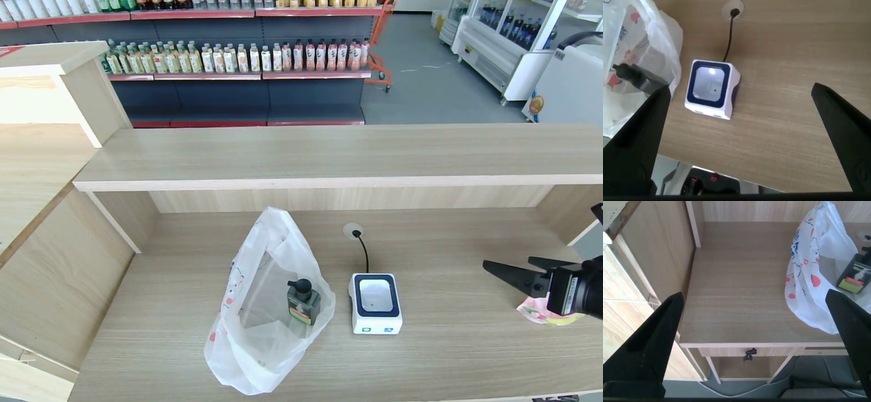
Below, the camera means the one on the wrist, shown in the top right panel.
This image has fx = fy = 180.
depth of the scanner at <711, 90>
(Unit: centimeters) Around 36.2 cm.
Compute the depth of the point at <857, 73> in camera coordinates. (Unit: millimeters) Around 364 mm.
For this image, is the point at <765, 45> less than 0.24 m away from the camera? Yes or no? No.
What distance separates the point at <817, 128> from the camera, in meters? Around 0.360 m.
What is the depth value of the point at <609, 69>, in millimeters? Around 432 mm.
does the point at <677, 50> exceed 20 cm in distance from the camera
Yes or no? Yes.
